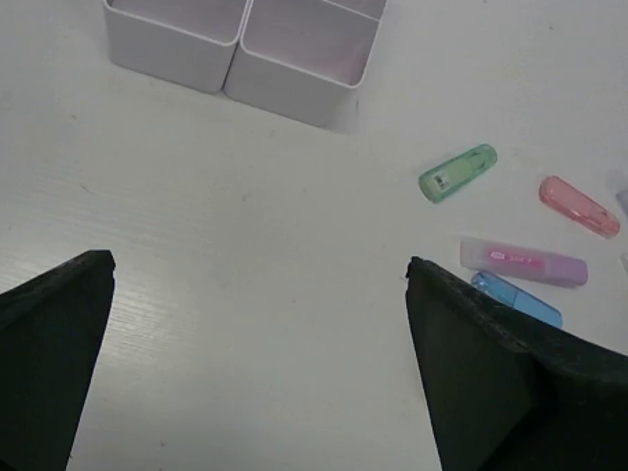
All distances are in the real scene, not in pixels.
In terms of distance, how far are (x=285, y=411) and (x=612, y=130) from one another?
43.8cm

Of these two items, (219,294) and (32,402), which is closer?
(32,402)

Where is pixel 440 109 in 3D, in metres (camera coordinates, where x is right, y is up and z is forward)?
(0.115, 0.116, 0.500)

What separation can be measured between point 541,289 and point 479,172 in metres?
0.115

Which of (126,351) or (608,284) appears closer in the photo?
(126,351)

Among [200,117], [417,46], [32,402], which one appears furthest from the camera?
[417,46]

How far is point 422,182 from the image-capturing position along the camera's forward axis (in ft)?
1.535

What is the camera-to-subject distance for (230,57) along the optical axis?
0.377 metres

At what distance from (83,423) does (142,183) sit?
168 mm

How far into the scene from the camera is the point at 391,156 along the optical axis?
0.471m

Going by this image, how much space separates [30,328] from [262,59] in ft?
1.012

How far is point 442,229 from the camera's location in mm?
469

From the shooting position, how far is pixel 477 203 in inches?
19.21

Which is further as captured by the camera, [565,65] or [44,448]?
[565,65]

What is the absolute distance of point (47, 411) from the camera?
0.108 metres

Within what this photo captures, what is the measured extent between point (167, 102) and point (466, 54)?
11.64 inches

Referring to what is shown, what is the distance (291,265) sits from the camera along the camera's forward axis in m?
0.416

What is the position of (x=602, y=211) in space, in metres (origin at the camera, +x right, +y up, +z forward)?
(0.269, 0.023, 0.520)

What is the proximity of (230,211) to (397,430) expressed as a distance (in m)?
0.206

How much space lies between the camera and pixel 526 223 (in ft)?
1.642

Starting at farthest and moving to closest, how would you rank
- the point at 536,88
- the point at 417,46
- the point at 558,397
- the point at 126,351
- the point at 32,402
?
the point at 536,88, the point at 417,46, the point at 126,351, the point at 32,402, the point at 558,397

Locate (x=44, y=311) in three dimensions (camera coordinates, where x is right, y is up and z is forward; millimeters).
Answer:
(-54, -15, 106)

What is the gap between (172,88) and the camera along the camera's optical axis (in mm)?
417
